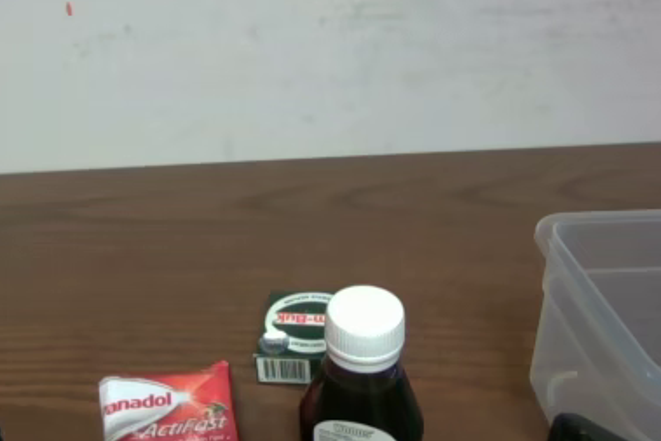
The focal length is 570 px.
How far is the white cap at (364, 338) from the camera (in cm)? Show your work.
True size ≈ 3.3 cm
Endpoints: (364, 286), (364, 372)
Size in pixels = 372 − 286 = 86 px
Distance = focal length × true size ÷ size in pixels = 570 × 3.3 ÷ 86 = 21.9 cm
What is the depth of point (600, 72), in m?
0.561
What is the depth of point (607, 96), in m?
0.573
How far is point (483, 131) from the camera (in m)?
0.596
